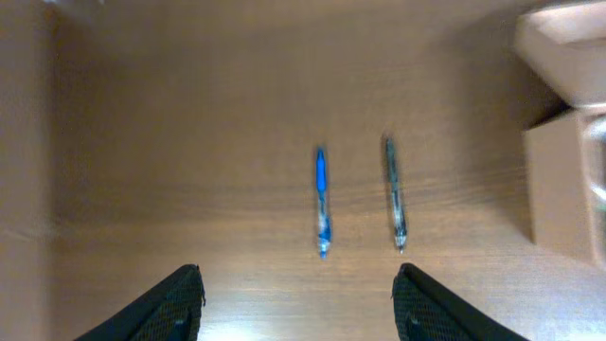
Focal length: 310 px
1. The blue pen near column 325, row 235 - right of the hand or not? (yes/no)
Yes
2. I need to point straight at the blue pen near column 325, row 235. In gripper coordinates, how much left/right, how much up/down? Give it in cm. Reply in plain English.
The in-plane displacement from the gripper axis to the blue pen near column 325, row 235 amounts to 2.7cm to the right and 17.8cm down.
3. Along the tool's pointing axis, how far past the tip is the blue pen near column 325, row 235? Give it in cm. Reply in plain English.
In the gripper's forward direction, the gap from the tips to the blue pen near column 325, row 235 measures 25.2cm.
